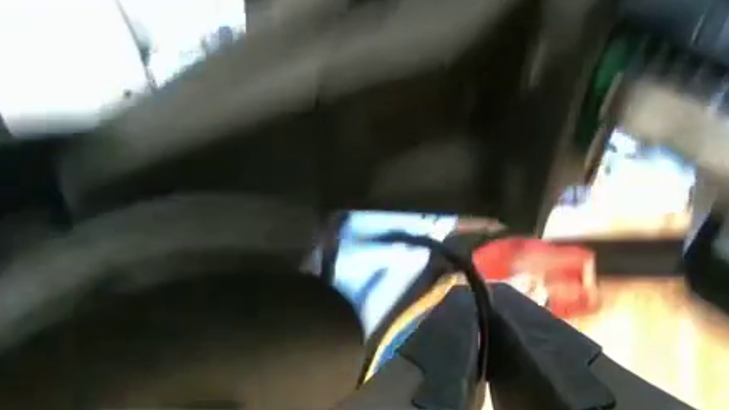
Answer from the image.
How far back from the lens is pixel (284, 40), in inches? -> 4 in
What's the length of the vector from pixel (656, 362) to pixel (284, 40), in inches? -> 17 in
Can you tell how far pixel (276, 20) is from the camera, in inches? -> 4 in
Tell me the distance from the camera to pixel (656, 362). Give it in inches. -> 16 in
